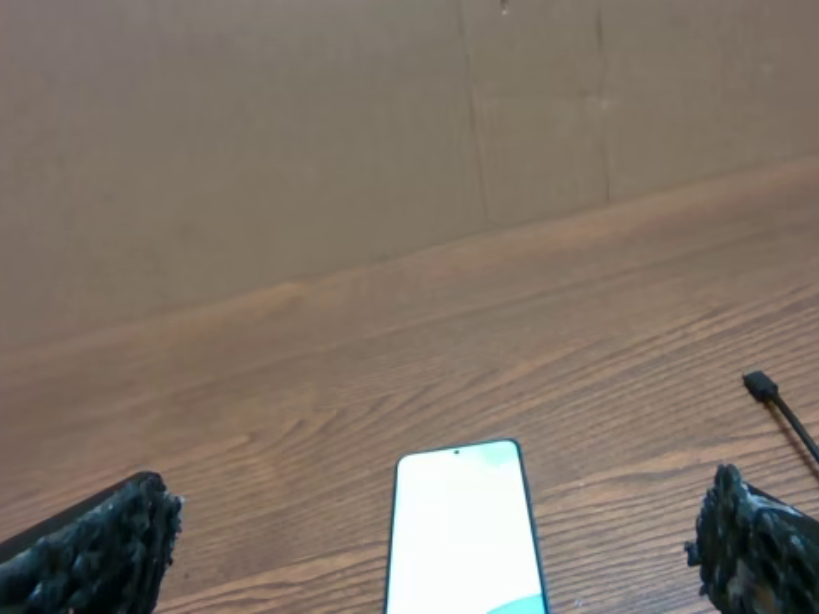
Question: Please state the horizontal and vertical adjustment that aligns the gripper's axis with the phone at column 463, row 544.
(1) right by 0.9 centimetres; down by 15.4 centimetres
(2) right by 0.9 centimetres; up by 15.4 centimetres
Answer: 1

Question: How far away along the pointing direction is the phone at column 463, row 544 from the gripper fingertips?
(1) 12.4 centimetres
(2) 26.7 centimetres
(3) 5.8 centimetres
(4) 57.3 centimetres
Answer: 1

